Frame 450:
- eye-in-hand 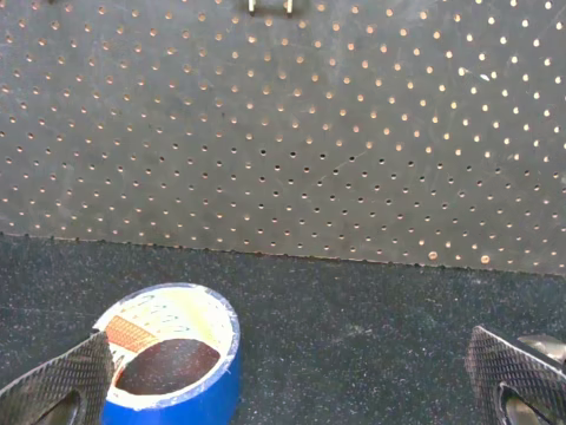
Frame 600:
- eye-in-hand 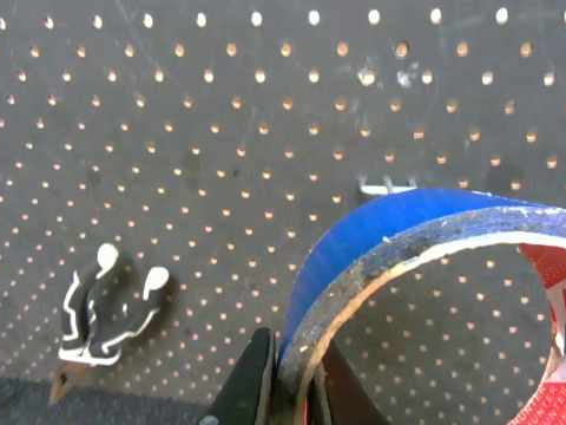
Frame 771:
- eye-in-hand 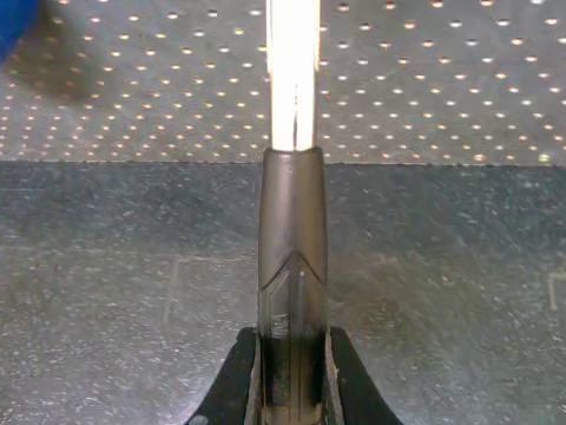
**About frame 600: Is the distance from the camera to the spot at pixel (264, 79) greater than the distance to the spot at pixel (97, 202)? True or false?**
false

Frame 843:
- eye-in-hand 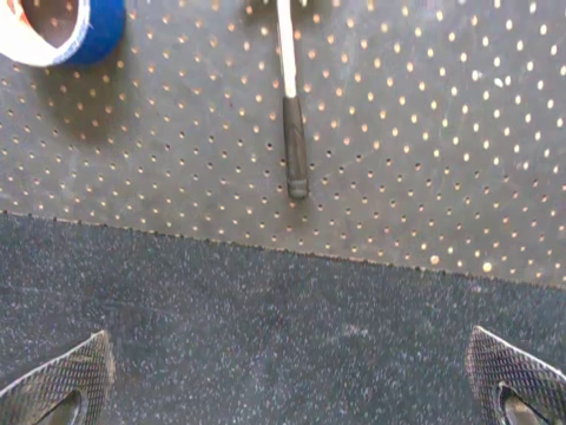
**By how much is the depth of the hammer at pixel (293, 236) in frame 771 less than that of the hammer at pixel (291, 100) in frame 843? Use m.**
0.229 meters

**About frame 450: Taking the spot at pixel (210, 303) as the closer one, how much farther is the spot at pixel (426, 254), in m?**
about 0.113 meters

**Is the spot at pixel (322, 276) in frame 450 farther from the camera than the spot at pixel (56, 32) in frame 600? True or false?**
true

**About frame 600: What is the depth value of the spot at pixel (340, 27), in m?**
about 0.184 meters

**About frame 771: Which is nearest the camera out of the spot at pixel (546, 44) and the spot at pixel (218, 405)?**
the spot at pixel (218, 405)

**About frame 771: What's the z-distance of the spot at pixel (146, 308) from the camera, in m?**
about 0.327 meters

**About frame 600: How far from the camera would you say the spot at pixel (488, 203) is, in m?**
about 0.072 meters

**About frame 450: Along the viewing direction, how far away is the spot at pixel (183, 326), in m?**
about 0.282 meters

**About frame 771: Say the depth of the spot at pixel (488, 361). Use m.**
about 0.274 meters

